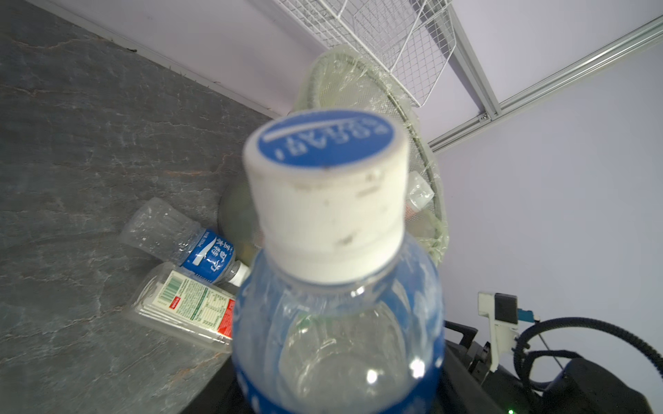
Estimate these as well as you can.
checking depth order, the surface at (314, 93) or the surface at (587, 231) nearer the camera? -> The surface at (314, 93) is in front.
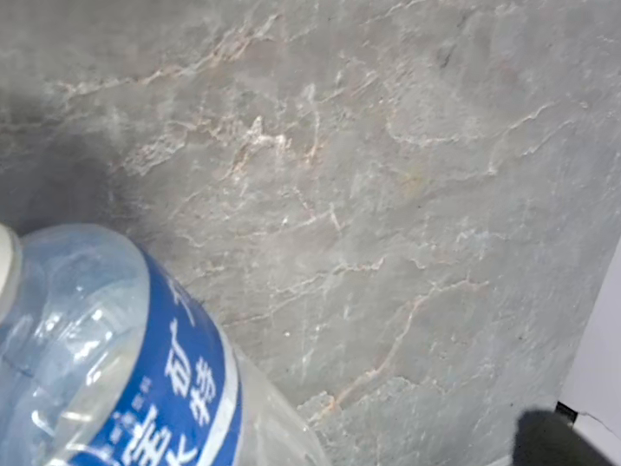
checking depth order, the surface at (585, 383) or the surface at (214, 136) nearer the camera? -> The surface at (214, 136) is in front.
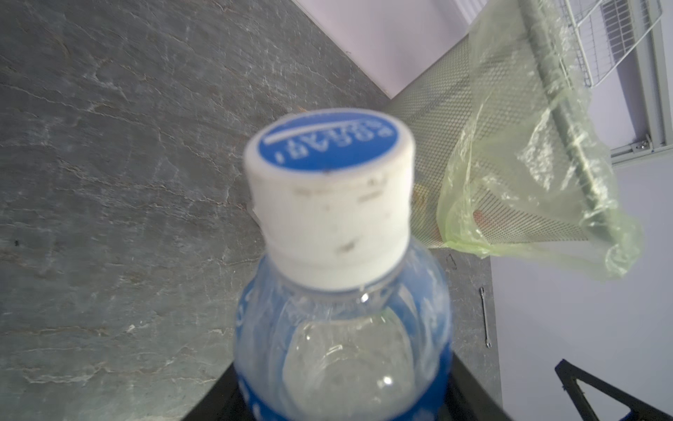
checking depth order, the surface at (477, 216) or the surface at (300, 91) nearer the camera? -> The surface at (477, 216) is in front.
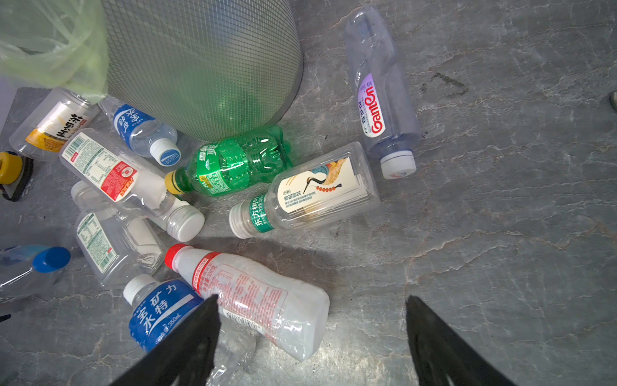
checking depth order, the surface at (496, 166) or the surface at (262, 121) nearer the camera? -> The surface at (496, 166) is in front.
